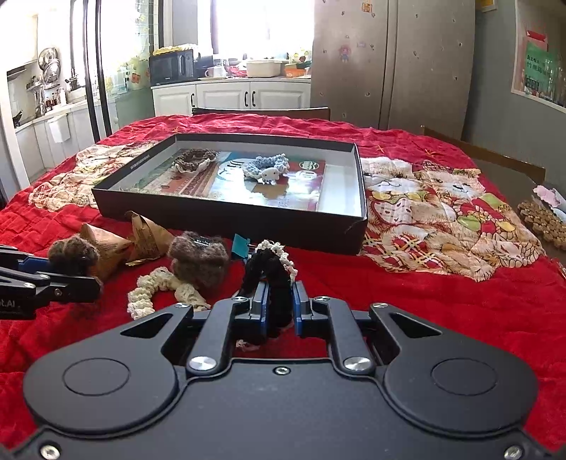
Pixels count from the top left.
Prompt: Compared with pixel column 86, row 211, is pixel column 414, row 409 closer to the camera?
Response: yep

Prompt: Let me know whether pixel column 451, row 56 is farther from the camera than 200 cm.
Response: nope

Prompt: Where along the depth axis is pixel column 314, row 277, counting from the camera, in cm?
Response: 21.6 cm or so.

Prompt: what depth is pixel column 360, row 176 at
Give it in cm.
Response: About 29.5 cm from the camera.

Prompt: Depth estimate for pixel column 206, row 269, please. Give it in cm.
Response: Somewhere near 18.4 cm.

